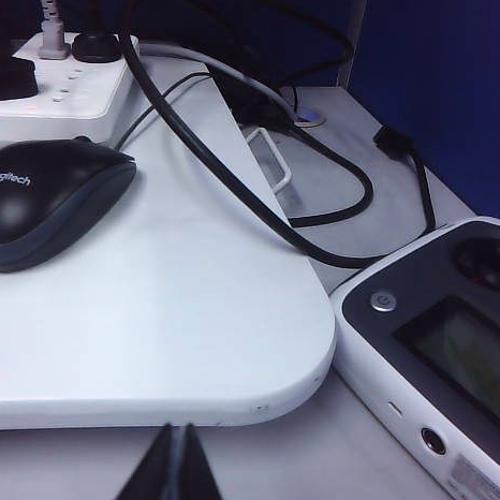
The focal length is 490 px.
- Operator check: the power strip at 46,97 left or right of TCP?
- Left.
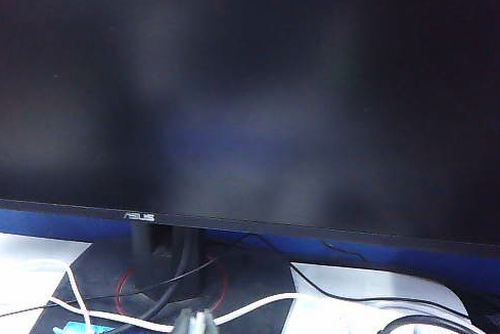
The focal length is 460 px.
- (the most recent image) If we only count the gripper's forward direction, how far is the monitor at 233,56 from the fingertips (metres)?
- Roughly 0.263 m.
